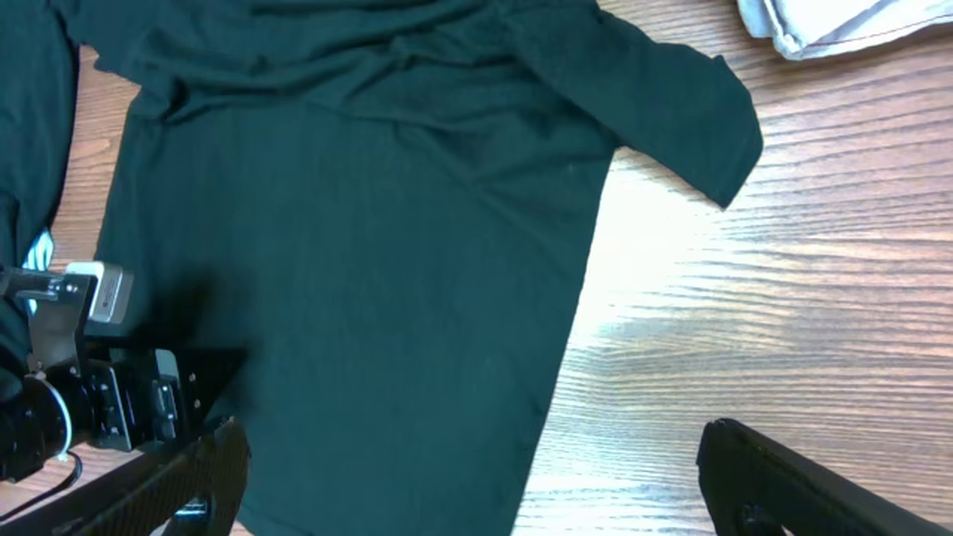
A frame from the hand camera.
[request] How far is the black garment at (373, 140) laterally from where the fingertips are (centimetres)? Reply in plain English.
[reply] Roughly 8.3 cm left for the black garment.
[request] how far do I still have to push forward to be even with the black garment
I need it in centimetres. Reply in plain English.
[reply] 32.6 cm from the fingertips.
